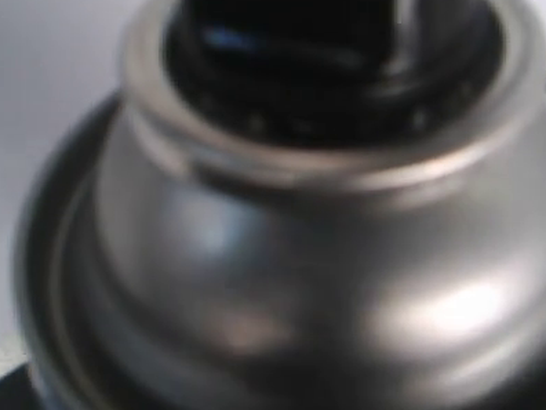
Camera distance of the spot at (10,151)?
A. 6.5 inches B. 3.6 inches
A
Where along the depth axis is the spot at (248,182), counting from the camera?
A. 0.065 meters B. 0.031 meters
A
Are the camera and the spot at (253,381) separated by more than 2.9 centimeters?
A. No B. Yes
B
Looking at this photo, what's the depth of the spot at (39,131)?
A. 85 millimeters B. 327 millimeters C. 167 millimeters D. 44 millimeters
C
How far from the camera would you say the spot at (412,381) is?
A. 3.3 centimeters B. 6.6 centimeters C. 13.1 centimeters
B
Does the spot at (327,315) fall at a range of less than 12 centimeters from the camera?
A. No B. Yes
B
